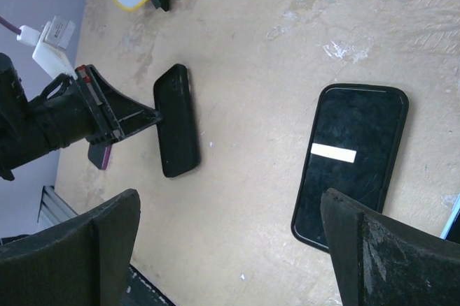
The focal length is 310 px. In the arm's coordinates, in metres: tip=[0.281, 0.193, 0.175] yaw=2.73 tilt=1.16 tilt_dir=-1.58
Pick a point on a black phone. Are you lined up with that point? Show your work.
Black phone: at (350, 165)
Where the gripper would land, going straight down: (353, 196)
Offset right in the picture ≈ 0.003 m
Offset up in the picture ≈ 0.026 m
Picture right, in the arm's axes = (cos(yaw), sin(yaw)) = (cos(2.73), sin(2.73)) = (-0.916, 0.400)
Picture up, in the arm's axes = (-sin(yaw), cos(yaw)) = (-0.400, -0.916)
Move = offset right × picture right + offset up × picture up = 0.003 × (-0.916, 0.400) + 0.026 × (-0.400, -0.916) = (-0.013, -0.023) m
Target = tip + move = (0.281, 0.193) + (-0.013, -0.023) = (0.268, 0.170) m
Length of the move = √((-0.013)² + (-0.023)²) = 0.026 m
Lined up (within 0.02 m)? 0.026 ≥ 0.02, so no
